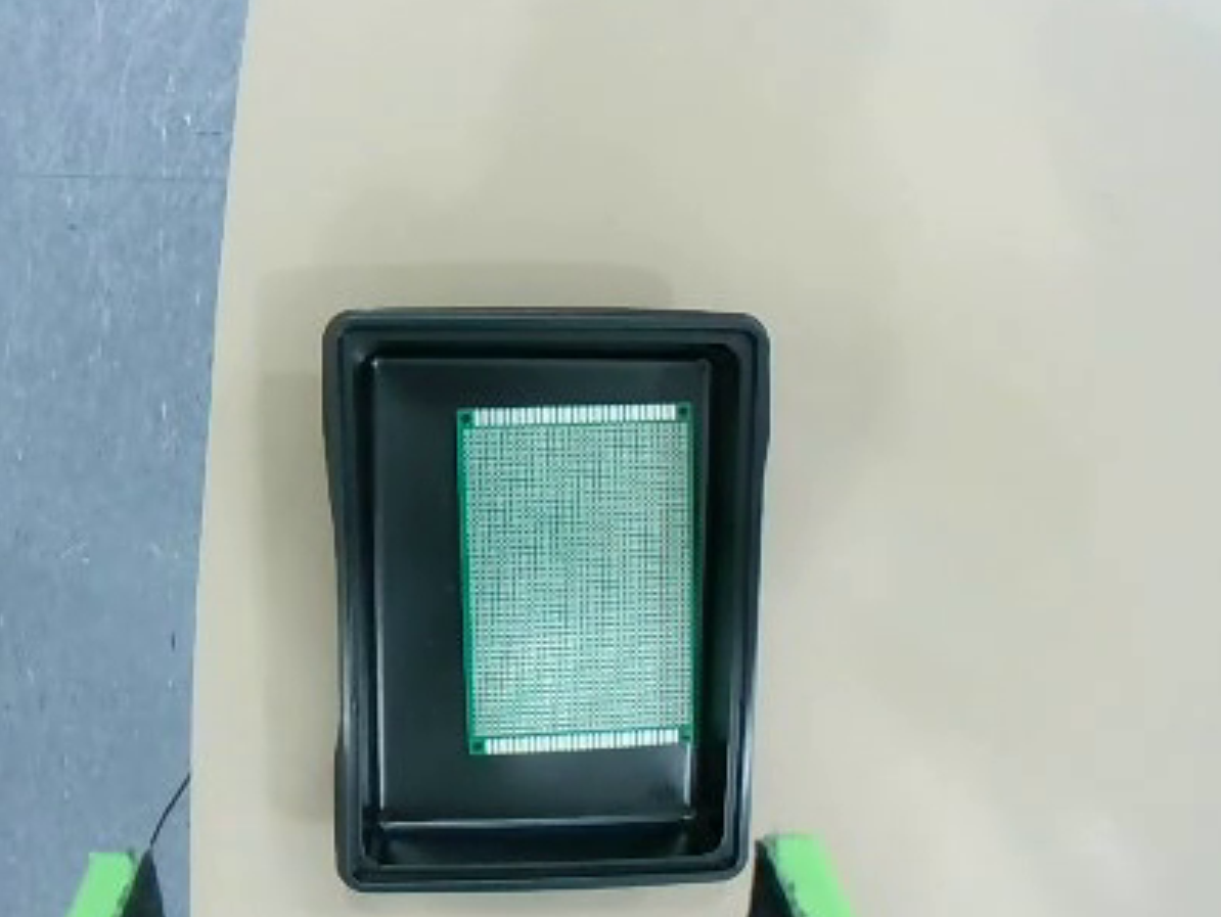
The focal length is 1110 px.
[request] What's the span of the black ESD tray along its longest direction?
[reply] 18.7 centimeters.
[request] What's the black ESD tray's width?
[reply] 13.2 centimeters.
